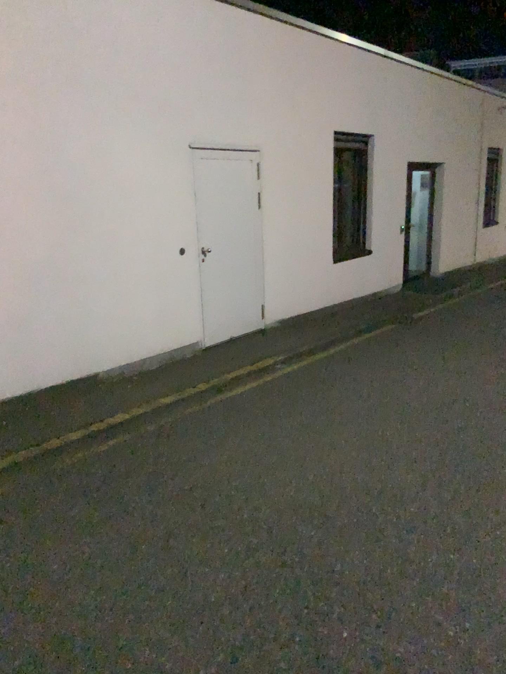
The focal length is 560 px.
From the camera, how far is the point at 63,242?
14.6ft

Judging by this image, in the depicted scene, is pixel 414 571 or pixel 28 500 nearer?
pixel 414 571

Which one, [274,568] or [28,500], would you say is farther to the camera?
[28,500]

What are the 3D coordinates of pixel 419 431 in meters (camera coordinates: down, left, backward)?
(0.70, -1.15, -3.84)

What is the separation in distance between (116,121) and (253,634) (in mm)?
4134

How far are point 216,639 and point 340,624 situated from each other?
0.46 m

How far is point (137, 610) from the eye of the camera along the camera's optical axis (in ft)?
7.19

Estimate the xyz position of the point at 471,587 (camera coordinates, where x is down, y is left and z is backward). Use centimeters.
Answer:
(105, -89, -227)

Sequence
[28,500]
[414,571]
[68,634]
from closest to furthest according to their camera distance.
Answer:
[68,634] < [414,571] < [28,500]

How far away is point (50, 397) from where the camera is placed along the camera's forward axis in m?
4.60

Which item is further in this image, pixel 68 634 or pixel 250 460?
pixel 250 460

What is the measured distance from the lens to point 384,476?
3221mm

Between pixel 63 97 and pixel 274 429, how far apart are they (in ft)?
9.89

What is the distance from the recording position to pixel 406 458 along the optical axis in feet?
11.3

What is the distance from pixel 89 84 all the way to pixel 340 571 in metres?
4.06

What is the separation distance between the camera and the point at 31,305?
4.30m

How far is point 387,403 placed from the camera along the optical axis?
4.45 meters

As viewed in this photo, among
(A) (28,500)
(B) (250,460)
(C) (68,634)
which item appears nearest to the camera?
(C) (68,634)

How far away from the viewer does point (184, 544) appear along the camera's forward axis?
2627mm

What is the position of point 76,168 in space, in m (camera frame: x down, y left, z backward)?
(-1.30, 1.41, -4.48)

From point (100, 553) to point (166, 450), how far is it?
1178mm

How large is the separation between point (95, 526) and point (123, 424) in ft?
4.75

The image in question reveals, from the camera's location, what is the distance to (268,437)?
3.89 meters
